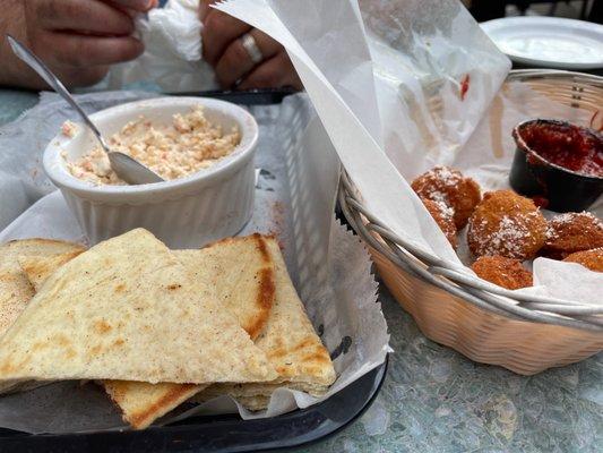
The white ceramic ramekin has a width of 0.097 m.
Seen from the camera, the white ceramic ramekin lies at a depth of 0.401 m.
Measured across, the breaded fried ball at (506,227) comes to 0.035 m.
